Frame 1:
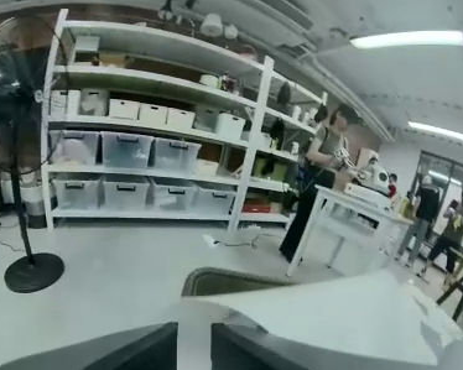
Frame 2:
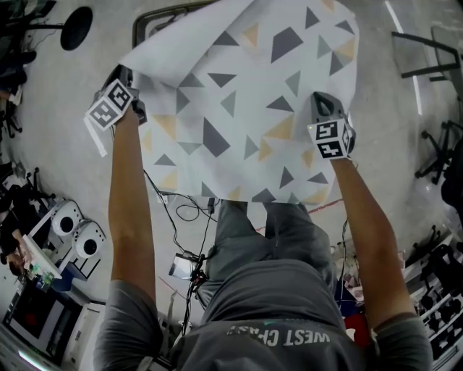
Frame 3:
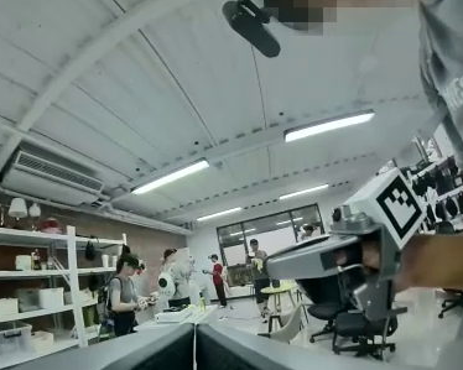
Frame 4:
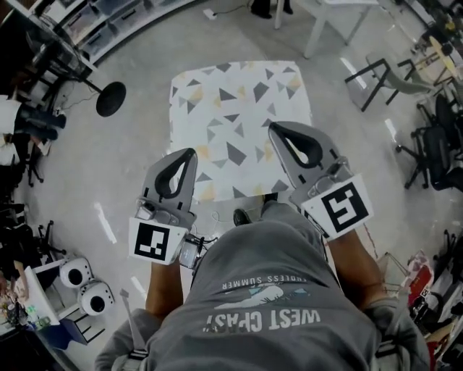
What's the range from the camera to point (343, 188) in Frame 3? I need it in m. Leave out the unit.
5.77
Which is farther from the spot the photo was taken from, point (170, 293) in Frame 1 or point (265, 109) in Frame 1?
point (265, 109) in Frame 1
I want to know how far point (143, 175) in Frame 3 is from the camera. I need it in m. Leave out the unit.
3.05
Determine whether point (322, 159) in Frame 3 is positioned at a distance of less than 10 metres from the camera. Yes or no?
yes
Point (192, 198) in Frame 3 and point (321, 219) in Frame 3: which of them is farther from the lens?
point (321, 219) in Frame 3
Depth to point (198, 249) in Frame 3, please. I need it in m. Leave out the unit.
5.21
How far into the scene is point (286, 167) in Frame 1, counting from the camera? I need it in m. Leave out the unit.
2.62
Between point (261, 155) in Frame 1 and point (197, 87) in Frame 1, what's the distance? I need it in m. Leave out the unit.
1.16
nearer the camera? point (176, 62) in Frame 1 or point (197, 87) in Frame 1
point (197, 87) in Frame 1
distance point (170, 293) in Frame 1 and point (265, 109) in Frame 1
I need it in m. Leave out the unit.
2.04
